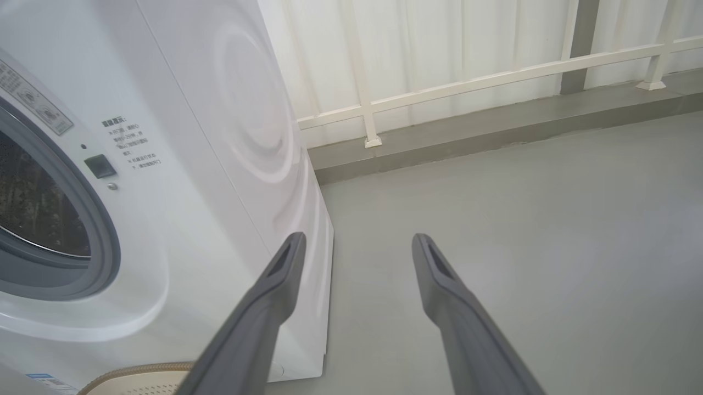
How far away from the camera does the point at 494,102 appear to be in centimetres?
115.4

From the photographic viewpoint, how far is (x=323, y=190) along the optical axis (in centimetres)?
110.9

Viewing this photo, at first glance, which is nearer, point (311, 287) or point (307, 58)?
point (311, 287)

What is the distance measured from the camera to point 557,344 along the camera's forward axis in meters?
0.430

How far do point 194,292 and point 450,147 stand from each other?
0.972 m

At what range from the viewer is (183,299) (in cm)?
33.3

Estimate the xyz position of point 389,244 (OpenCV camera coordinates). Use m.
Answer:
(0.104, 0.065, 0.737)

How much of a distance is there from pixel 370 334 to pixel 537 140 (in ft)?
3.139

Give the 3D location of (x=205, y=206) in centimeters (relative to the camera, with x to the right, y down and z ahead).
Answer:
(-13.9, -1.4, 25.4)

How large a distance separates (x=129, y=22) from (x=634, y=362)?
0.713 meters

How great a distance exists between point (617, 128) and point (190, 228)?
4.342 feet

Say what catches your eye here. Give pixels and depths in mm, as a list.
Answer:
- white railing (494, 76): 1018 mm
- low grey kerb (494, 126): 1022 mm

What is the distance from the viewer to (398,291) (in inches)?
23.73

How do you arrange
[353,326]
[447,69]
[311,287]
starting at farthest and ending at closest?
[447,69] > [353,326] > [311,287]

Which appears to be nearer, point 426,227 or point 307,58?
point 426,227

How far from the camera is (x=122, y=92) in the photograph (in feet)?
0.644

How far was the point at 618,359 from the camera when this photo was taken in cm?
38.8

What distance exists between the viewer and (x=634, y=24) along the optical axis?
0.907 metres
